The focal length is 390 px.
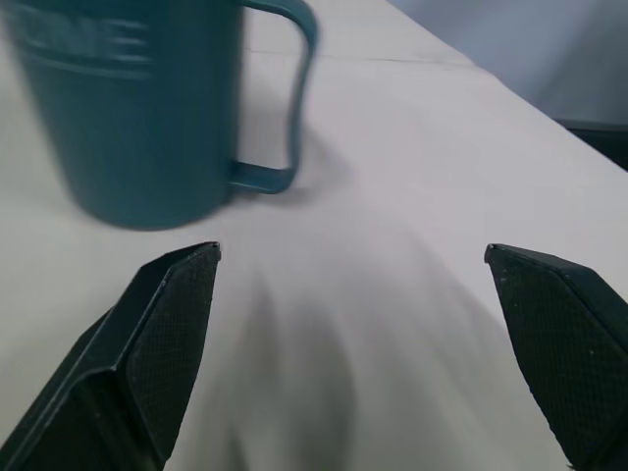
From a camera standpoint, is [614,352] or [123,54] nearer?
[614,352]

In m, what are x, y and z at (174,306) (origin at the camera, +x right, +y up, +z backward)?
(-0.025, -0.013, -0.072)

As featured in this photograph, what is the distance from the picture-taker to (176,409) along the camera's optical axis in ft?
0.235

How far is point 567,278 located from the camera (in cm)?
7.3

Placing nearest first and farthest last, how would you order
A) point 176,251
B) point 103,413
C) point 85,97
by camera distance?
point 103,413
point 176,251
point 85,97

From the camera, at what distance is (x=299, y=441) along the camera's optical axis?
0.116m

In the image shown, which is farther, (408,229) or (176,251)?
(408,229)

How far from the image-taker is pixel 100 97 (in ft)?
0.387

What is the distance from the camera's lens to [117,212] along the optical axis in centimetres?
15.7

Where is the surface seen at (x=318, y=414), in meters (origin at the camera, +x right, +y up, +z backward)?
(0.003, -0.057, -0.123)

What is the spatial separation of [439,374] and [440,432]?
0.021 meters

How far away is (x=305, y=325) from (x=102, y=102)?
10.2 cm

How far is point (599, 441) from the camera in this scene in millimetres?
62

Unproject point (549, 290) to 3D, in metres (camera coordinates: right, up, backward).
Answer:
(0.048, -0.011, -0.076)

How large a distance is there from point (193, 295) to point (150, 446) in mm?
30

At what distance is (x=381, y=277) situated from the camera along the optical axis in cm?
17.0

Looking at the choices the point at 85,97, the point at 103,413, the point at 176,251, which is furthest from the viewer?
the point at 85,97

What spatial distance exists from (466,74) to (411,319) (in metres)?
0.340

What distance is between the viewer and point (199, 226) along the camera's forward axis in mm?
175

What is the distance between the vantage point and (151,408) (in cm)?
6.3

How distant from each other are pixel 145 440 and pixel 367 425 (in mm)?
80

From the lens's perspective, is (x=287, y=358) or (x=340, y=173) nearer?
(x=287, y=358)

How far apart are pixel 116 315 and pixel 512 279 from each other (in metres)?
0.085
